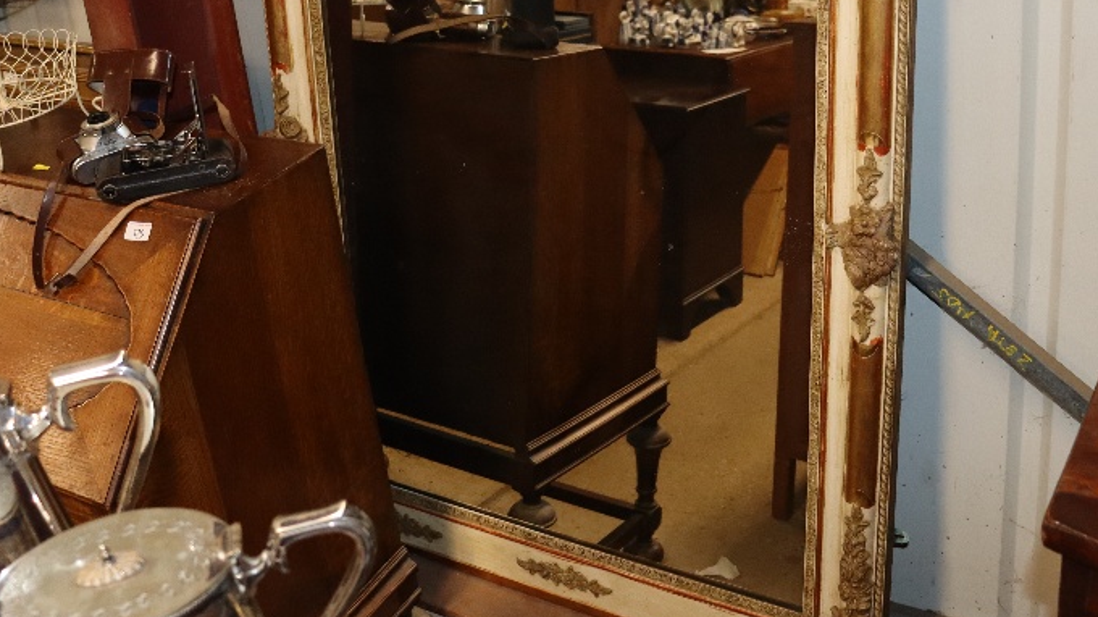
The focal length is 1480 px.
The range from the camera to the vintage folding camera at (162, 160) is 64 inches.
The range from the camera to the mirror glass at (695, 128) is 68 inches.
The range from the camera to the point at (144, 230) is 62 inches.
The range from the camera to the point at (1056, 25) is 62 inches.
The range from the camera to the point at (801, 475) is 68 inches.
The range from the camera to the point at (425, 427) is 79 inches.
